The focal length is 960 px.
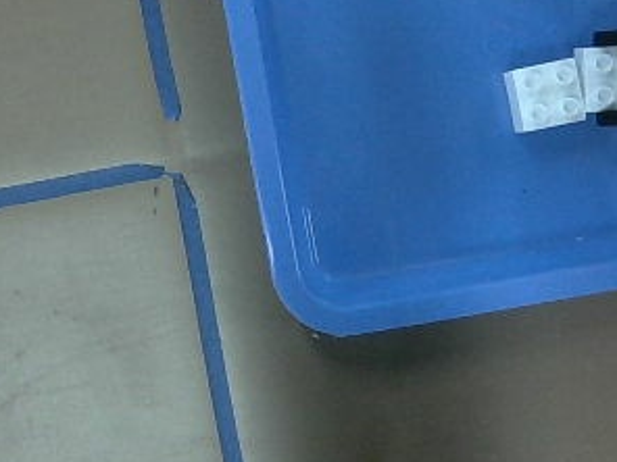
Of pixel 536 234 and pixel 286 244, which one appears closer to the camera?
pixel 286 244

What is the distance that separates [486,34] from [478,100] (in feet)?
0.115

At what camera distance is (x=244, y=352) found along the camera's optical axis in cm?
51.2

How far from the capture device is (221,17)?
496mm

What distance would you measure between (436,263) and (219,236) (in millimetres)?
115

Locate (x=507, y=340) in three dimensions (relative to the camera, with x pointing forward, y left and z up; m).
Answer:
(0.518, -0.105, -0.057)

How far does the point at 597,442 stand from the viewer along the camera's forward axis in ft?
1.724

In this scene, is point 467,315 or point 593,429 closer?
point 467,315

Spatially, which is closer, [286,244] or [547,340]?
[286,244]

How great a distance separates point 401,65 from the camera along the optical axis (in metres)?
0.502

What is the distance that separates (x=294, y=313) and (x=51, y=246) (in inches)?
5.30

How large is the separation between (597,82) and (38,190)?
0.291 m

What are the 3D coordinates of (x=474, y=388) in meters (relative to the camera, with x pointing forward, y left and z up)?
(0.520, -0.087, -0.083)

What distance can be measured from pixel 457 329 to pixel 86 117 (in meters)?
0.225

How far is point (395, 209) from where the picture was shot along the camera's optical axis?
1.668 feet

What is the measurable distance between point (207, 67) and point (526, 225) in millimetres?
187

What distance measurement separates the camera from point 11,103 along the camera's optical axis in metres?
0.495

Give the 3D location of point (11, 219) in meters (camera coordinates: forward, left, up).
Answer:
(0.500, 0.156, 0.006)

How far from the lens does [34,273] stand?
0.503 metres

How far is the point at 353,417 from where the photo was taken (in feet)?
1.699

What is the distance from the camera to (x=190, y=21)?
496mm
